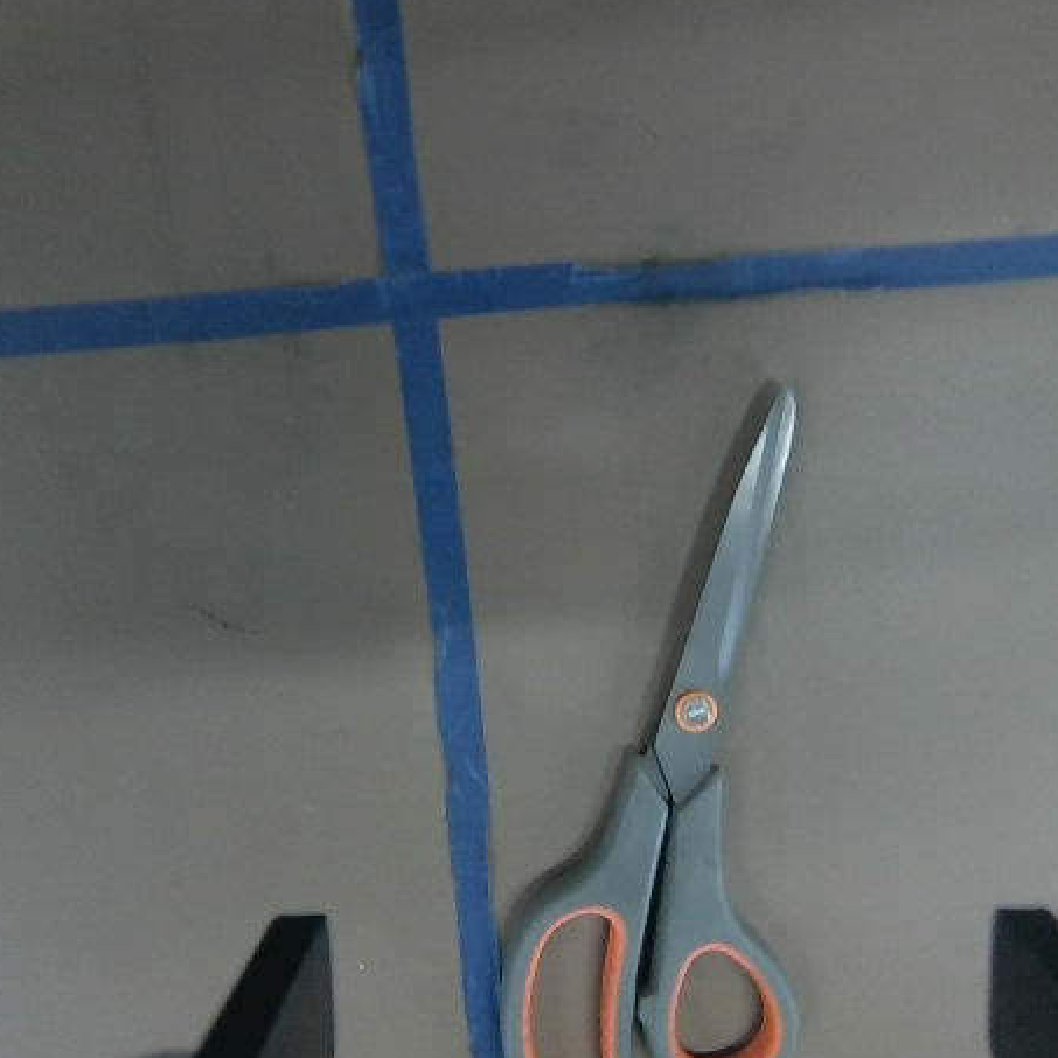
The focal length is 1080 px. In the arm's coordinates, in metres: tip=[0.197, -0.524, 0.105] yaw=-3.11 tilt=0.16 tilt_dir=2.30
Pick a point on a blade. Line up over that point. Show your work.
Blade: at (690, 734)
Going straight down, the gripper lands at: (572, 682)
Error right in the image ≈ 0.029 m
Error up in the image ≈ -0.015 m
Image right, in the arm's axes = (cos(yaw), sin(yaw)) = (cos(-3.11), sin(-3.11)) = (-1.000, -0.032)
Image up, in the arm's axes = (-sin(yaw), cos(yaw)) = (0.032, -1.000)
Move = error right · image right + error up · image up = 0.029 · (-1.000, -0.032) + (-0.015) · (0.032, -1.000) = (-0.029, 0.014) m
Goal = tip + move = (0.197, -0.524) + (-0.029, 0.014) = (0.168, -0.510) m
Distance to move = √((-0.029)² + 0.014²) = 0.032 m
Lined up to begin with (within 0.02 m)? 0.032 ≥ 0.02, so no
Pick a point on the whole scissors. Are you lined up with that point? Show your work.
Whole scissors: at (648, 879)
Going straight down, the gripper lands at: (572, 682)
Error right in the image ≈ 0.017 m
Error up in the image ≈ -0.050 m
Image right, in the arm's axes = (cos(yaw), sin(yaw)) = (cos(-3.11), sin(-3.11)) = (-1.000, -0.032)
Image up, in the arm's axes = (-sin(yaw), cos(yaw)) = (0.032, -1.000)
Move = error right · image right + error up · image up = 0.017 · (-1.000, -0.032) + (-0.050) · (0.032, -1.000) = (-0.019, 0.049) m
Goal = tip + move = (0.197, -0.524) + (-0.019, 0.049) = (0.178, -0.475) m
Distance to move = √((-0.019)² + 0.049²) = 0.053 m
Lined up (within 0.02 m)? 0.053 ≥ 0.02, so no
